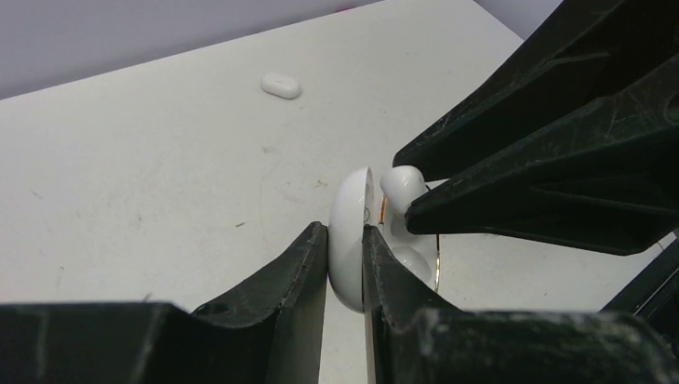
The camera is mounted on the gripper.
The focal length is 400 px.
the depth at point (672, 286), in cm? Digits only. 53.9
How far away from the viewer does point (117, 74) sit, in cm? Digits only. 65.1
Pick the farther one: point (392, 273) or point (502, 85). point (502, 85)
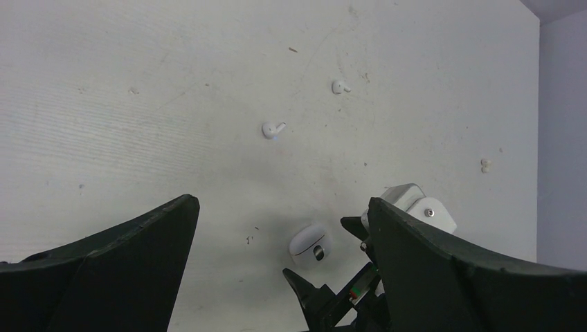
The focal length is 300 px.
the depth at point (57, 265), in cm? Digits only. 6.3
How far away from the viewer does point (115, 37) sit, in cm? Digits only. 27.8
Pick the farther one: point (160, 57) or point (484, 216). point (484, 216)
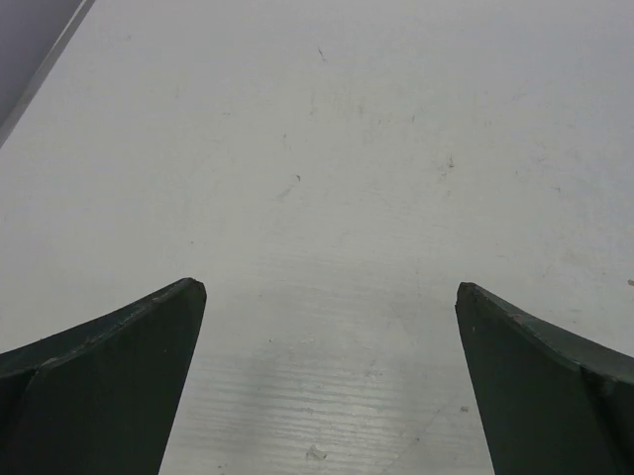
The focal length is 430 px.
the depth at point (16, 202), in cm? Digits only. 26.9
How far away from the viewer does point (68, 247) sit, in cm? Digits only. 25.2
Pick the farther one: point (227, 93) or point (509, 248). point (227, 93)
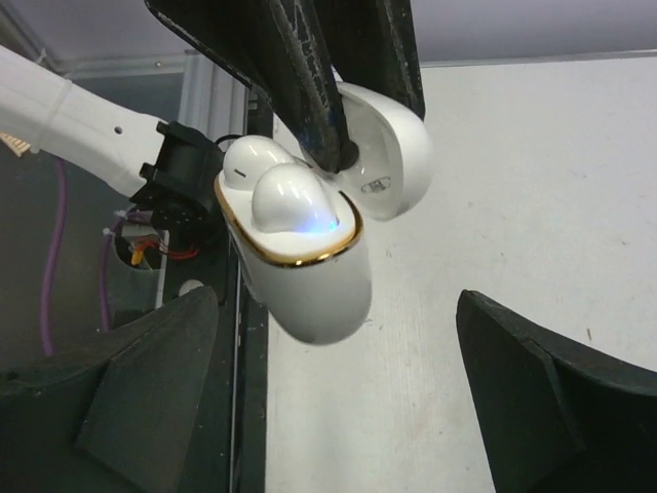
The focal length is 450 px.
the depth at point (76, 184), in cm? Digits only. 58.0
How far away from the viewer does point (278, 125) sit, in cm? Digits only. 60.5
Pick the farther one: point (116, 384) or point (70, 187). point (70, 187)
